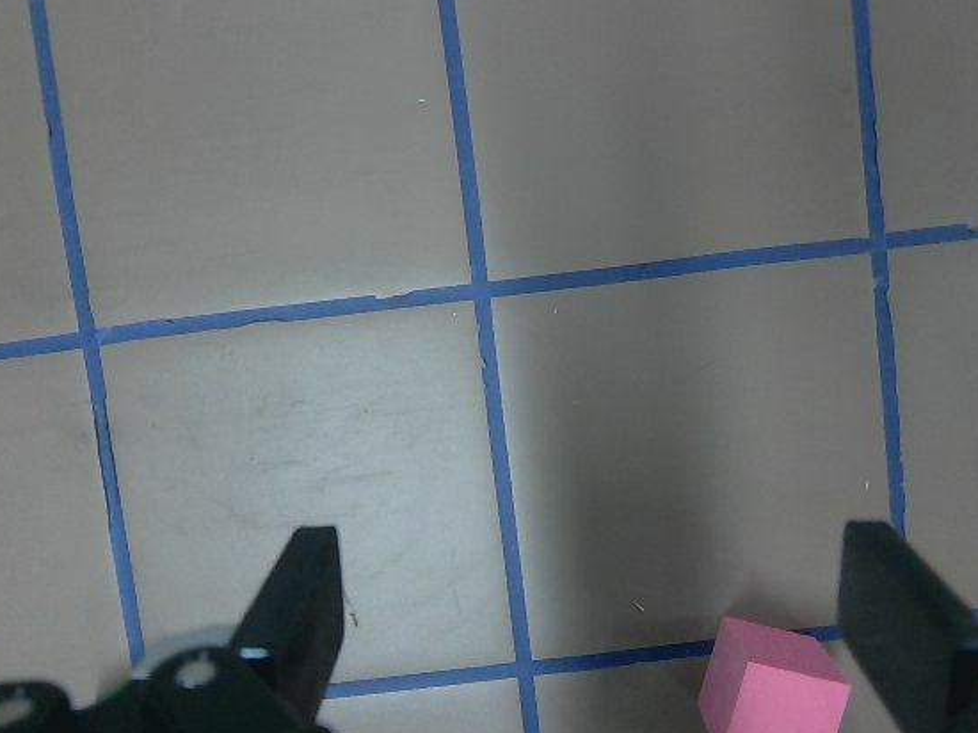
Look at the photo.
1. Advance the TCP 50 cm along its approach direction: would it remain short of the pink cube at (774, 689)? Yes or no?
no
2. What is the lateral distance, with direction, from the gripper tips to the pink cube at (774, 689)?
right 4.6 in
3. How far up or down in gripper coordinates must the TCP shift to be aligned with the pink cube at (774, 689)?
down 8.2 in
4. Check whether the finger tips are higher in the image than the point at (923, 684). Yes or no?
yes
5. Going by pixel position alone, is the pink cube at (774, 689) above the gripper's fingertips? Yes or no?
no
